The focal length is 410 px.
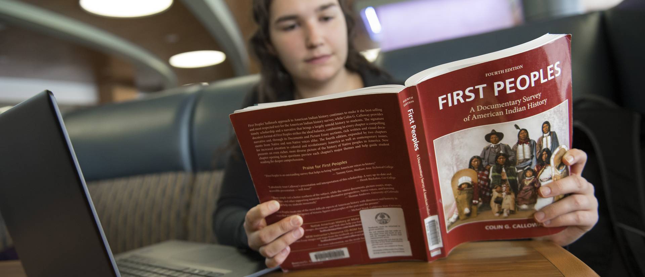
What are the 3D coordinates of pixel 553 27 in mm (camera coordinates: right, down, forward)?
(810, -389, 1441)

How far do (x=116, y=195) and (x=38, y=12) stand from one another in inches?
200

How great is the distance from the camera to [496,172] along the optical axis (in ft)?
2.16

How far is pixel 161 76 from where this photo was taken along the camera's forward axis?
9.82m

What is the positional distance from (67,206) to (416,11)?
2192 mm

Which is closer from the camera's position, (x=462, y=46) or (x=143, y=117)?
(x=462, y=46)

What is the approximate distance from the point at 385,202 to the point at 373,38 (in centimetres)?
305

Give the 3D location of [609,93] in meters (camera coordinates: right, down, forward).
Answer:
(0.95, -0.15, 1.36)

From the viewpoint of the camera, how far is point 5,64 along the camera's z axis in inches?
286

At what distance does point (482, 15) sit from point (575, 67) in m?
0.98

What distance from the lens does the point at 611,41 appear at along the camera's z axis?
1357 mm

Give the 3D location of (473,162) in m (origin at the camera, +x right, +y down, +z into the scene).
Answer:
(0.24, 0.04, 0.66)

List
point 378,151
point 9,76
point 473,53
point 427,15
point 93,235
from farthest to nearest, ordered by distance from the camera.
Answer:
point 9,76
point 427,15
point 473,53
point 378,151
point 93,235

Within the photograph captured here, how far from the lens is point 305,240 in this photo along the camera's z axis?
0.70 meters

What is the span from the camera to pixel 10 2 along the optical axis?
518 cm

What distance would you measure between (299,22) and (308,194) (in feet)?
1.99

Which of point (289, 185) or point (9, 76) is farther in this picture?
point (9, 76)

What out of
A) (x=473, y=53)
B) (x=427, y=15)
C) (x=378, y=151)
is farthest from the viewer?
(x=427, y=15)

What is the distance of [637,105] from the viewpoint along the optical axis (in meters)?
1.23

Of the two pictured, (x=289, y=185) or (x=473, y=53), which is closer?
(x=289, y=185)

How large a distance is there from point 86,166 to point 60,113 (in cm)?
175

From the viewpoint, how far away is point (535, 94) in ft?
2.04

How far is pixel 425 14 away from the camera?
7.80ft
